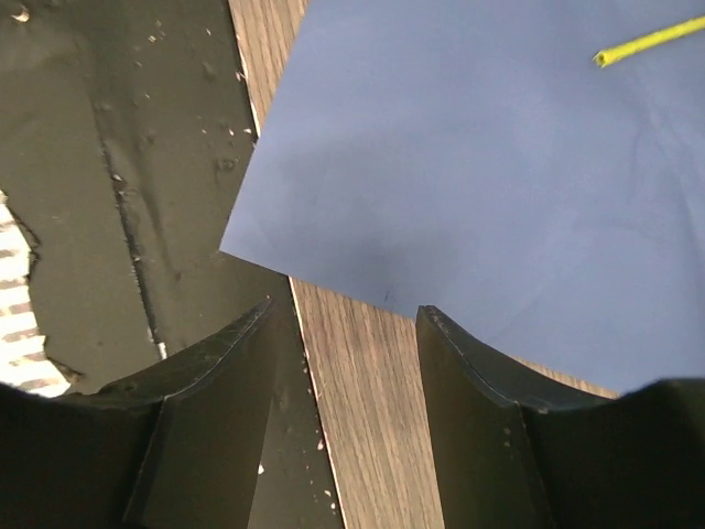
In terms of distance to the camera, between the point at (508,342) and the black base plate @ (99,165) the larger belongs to the point at (508,342).
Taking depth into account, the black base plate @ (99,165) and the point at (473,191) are 162 mm apart.
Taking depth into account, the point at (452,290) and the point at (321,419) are 85 mm apart.
